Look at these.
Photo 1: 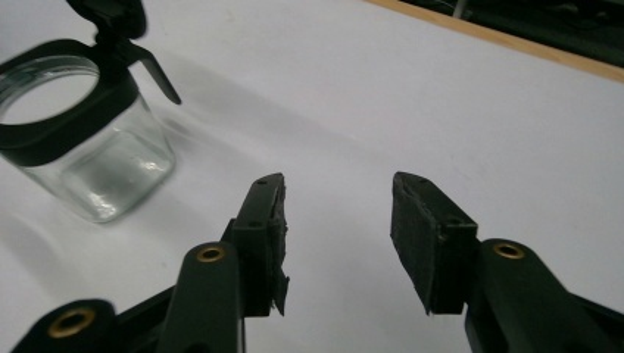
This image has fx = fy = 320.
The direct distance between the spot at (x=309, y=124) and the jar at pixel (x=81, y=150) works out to 157 millimetres.
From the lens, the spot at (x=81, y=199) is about 191 millimetres away.
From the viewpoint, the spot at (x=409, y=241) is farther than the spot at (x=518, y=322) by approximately 37 millimetres.
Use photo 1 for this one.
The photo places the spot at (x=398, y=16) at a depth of 363 millimetres.
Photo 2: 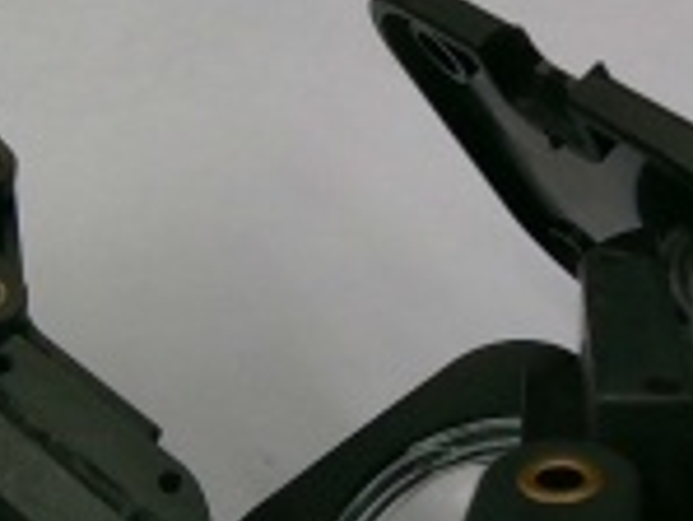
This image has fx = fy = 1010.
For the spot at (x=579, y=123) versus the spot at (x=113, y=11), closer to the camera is the spot at (x=579, y=123).
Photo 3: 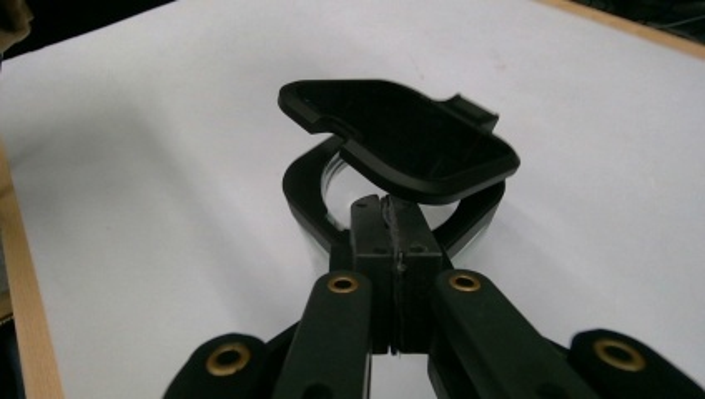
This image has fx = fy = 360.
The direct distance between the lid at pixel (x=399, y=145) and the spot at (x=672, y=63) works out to 322 millimetres.
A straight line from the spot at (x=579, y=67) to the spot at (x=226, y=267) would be 329 millimetres long.
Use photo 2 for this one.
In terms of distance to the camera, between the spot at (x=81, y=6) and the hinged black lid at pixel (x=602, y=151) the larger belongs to the spot at (x=81, y=6).
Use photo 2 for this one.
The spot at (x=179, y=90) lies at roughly 412 millimetres from the camera.
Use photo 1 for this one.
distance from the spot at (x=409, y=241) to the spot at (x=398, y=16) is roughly 348 millimetres
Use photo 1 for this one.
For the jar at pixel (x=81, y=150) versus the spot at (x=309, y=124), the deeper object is the spot at (x=309, y=124).
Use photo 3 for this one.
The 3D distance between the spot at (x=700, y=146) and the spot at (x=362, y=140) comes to 265 millimetres.
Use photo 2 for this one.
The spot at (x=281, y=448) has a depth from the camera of 280 millimetres.
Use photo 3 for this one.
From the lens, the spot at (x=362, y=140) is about 136 millimetres away.
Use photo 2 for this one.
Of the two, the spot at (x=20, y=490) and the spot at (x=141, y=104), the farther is the spot at (x=141, y=104).
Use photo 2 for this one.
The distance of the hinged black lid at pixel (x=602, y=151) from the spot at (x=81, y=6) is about 395 millimetres.
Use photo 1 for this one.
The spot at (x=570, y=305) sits 54 millimetres from the camera.
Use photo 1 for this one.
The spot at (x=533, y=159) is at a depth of 244 millimetres.
